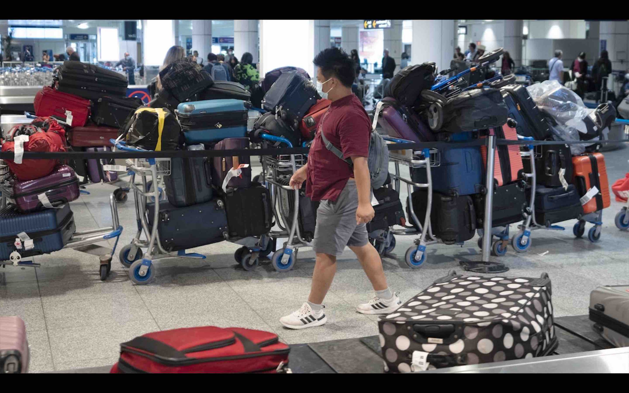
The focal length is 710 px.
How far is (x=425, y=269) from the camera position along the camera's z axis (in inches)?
225

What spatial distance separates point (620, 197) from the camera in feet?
23.1

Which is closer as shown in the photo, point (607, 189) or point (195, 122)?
point (195, 122)

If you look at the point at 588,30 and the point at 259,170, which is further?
the point at 588,30

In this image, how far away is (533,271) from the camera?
5641 mm

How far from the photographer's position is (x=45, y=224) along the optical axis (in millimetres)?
5047

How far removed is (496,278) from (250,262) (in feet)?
8.22

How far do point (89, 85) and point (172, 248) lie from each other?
9.33ft

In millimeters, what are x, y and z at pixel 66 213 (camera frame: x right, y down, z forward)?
(-1859, 128, 5344)

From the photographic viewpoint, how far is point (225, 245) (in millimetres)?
6438

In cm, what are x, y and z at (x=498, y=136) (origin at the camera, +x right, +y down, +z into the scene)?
(149, -48, 576)

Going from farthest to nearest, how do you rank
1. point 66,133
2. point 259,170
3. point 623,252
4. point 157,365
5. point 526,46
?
point 526,46 → point 259,170 → point 66,133 → point 623,252 → point 157,365

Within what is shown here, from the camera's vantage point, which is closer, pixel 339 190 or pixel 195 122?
pixel 339 190

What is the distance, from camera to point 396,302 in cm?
454

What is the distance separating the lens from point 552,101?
20.6 ft

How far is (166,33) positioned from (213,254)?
65.9 feet

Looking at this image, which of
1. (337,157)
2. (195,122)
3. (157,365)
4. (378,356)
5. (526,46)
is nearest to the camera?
(157,365)

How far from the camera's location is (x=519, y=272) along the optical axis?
5578 mm

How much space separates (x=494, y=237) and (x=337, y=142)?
277 cm

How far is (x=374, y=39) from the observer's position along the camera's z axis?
4969 cm

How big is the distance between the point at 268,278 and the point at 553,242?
9.34ft

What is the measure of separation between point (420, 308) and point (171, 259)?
3185 mm

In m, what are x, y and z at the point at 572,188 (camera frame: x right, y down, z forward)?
(2.30, -0.07, 6.35)
